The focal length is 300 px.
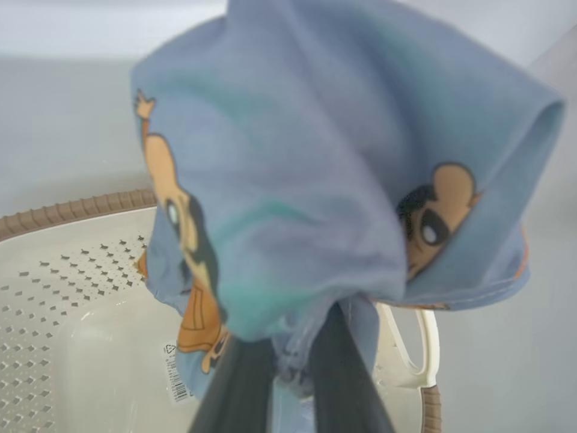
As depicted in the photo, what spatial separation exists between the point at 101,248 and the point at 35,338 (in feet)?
0.360

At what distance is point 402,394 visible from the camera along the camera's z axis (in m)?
0.202

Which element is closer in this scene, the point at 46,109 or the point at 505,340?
the point at 46,109

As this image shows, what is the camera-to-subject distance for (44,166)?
170mm

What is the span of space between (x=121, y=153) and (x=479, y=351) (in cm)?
45.5

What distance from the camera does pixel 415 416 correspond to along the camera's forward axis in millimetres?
189

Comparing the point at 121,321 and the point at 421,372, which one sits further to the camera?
the point at 121,321

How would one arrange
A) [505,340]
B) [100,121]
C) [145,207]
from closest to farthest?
[100,121]
[145,207]
[505,340]

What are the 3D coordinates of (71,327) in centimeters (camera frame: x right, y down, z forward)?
(-19.4, 10.0, 26.7)

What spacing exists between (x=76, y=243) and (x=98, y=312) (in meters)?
0.109

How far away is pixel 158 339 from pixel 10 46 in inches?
9.97

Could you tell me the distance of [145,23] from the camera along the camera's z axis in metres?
0.127

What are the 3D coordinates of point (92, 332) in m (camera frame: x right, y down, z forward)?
(-0.179, 0.106, 0.272)

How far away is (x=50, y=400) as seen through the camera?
0.243 metres

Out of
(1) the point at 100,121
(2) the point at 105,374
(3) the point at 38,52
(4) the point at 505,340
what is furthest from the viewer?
(4) the point at 505,340

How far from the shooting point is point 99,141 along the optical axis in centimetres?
16.5

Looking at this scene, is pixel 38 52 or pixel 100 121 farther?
pixel 100 121

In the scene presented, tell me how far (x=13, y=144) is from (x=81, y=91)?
2.04 inches

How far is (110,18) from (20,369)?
26.7cm

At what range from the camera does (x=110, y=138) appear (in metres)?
0.166

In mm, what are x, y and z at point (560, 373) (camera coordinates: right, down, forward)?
(383, 222, 386)

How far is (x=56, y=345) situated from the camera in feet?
0.846

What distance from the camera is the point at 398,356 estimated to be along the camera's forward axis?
207mm
